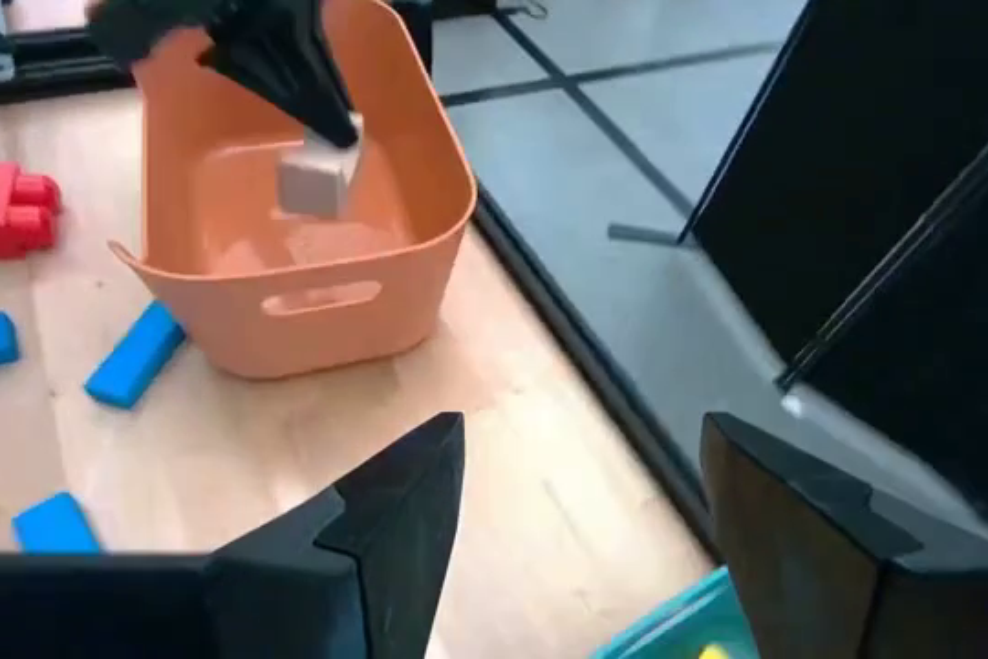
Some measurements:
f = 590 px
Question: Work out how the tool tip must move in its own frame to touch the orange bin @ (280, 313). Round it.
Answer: 14 cm to the left, 5 cm down, 20 cm forward

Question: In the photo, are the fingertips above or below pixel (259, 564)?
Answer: above

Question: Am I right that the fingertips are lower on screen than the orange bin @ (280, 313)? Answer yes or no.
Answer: yes

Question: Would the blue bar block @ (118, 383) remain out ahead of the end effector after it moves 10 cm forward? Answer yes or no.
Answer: yes

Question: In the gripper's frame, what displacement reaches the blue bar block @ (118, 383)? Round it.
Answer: 25 cm to the left, 9 cm down, 21 cm forward

